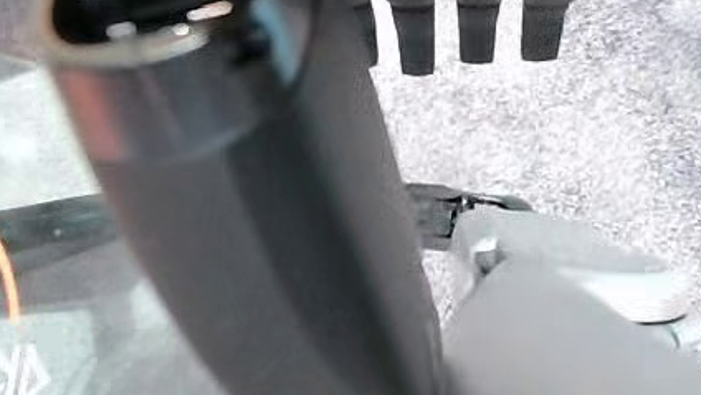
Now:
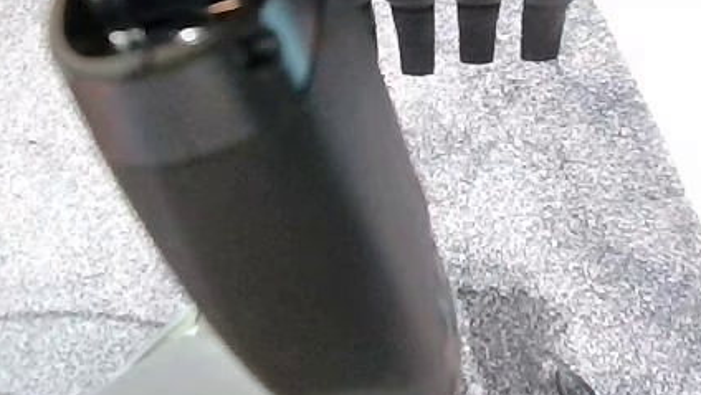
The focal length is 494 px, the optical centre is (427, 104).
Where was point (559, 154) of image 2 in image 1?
[663, 100]
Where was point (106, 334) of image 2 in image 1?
hidden
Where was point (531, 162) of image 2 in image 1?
[635, 109]
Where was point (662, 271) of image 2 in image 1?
out of view
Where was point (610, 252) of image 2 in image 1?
out of view
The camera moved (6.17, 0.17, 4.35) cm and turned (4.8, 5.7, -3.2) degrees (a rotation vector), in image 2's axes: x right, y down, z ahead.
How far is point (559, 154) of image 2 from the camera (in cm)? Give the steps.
Match in image 1: (663, 100)
Lens distortion: small
Corrected for the turn = (663, 100) rotated by (-4.8, -5.7, 3.2) degrees = (605, 152)
Shift in x = 605 - 559 = 46 px
Pixels from centre = 605 - 427 = 178 px
Depth = (focal length * move right - pixels from centre * move ahead) / shift = (494 * 6.17 - 178 * 4.35) / 46 = (3047.98 - 774.3) / 46 = 2273.68 / 46 = 49.4 cm
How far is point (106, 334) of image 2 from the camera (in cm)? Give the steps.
Match in image 1: hidden, so can't triangulate
Depth by eye ~ 43.0 cm
